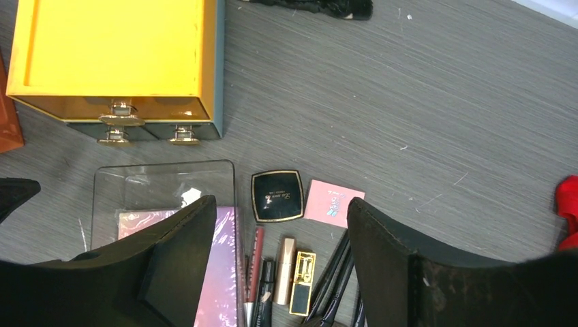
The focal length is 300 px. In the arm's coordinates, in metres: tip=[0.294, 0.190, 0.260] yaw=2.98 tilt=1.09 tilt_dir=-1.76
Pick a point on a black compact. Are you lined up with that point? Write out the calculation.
Black compact: at (275, 184)
Where the gripper would land if it went straight down: (271, 220)
Offset right in the picture ≈ 0.006 m
Offset up in the picture ≈ 0.046 m
Picture right, in the arm's axes = (cos(yaw), sin(yaw)) = (cos(2.98), sin(2.98)) = (-0.987, 0.161)
Picture up, in the arm's axes = (-sin(yaw), cos(yaw)) = (-0.161, -0.987)
Move = offset right × picture right + offset up × picture up = 0.006 × (-0.987, 0.161) + 0.046 × (-0.161, -0.987) = (-0.013, -0.044) m
Target = tip + move = (0.294, 0.190) + (-0.013, -0.044) = (0.281, 0.146) m
Length of the move = √((-0.013)² + (-0.044)²) = 0.046 m
Lined up (within 0.02 m)? 0.046 ≥ 0.02, so no
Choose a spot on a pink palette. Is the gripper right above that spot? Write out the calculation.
Pink palette: at (330, 197)
Where the gripper would land if it went straight down: (271, 220)
Offset right in the picture ≈ 0.078 m
Offset up in the picture ≈ 0.031 m
Picture right, in the arm's axes = (cos(yaw), sin(yaw)) = (cos(2.98), sin(2.98)) = (-0.987, 0.161)
Picture up, in the arm's axes = (-sin(yaw), cos(yaw)) = (-0.161, -0.987)
Move = offset right × picture right + offset up × picture up = 0.078 × (-0.987, 0.161) + 0.031 × (-0.161, -0.987) = (-0.082, -0.018) m
Target = tip + move = (0.294, 0.190) + (-0.082, -0.018) = (0.212, 0.172) m
Length of the move = √((-0.082)² + (-0.018)²) = 0.084 m
Lined up (within 0.02 m)? 0.084 ≥ 0.02, so no
